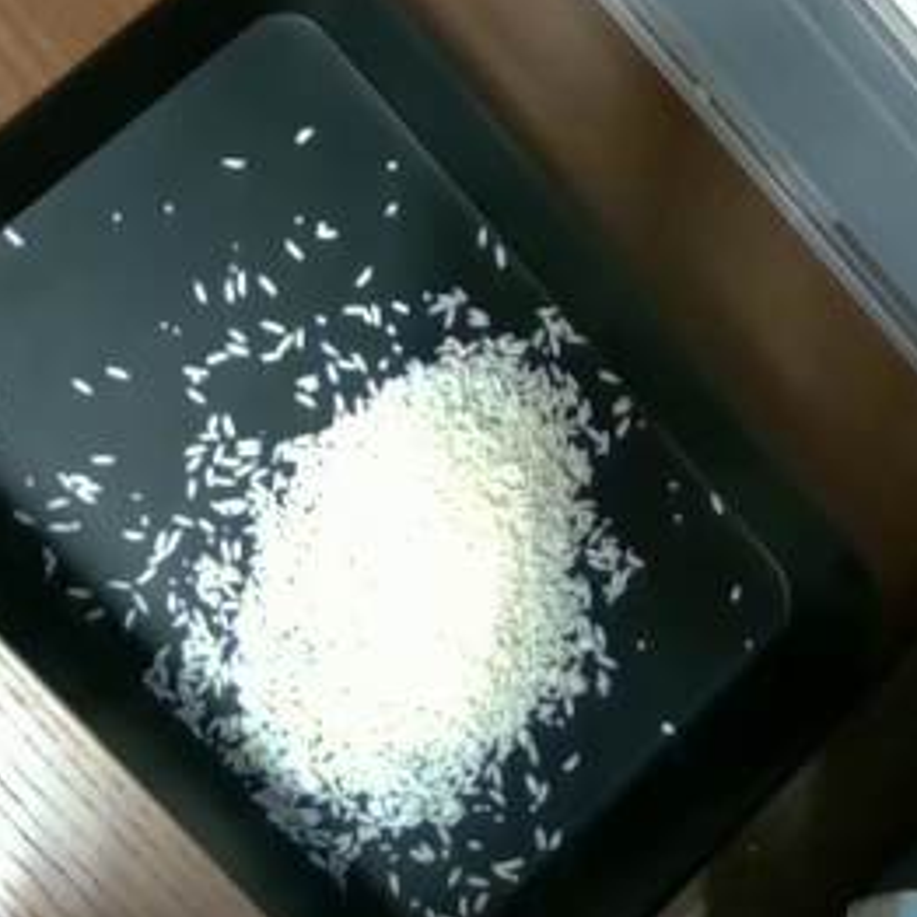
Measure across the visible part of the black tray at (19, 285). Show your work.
Actual size ≈ 29.0 cm
Edge pixels: (11, 122), (705, 853)
Size in pixels = √((705 − 11)² + (853 − 122)²) = 1008 px
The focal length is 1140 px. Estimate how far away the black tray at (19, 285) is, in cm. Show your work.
Depth = focal length × actual size / size in pixels = 1140 × 29.0 / 1008 = 32.8 cm
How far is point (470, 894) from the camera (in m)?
0.343
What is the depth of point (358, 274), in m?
0.341
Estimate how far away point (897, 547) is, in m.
0.368
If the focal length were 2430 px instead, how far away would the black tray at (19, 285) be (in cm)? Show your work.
Depth = focal length × actual size / size in pixels = 2430 × 29.0 / 1008 = 69.9 cm
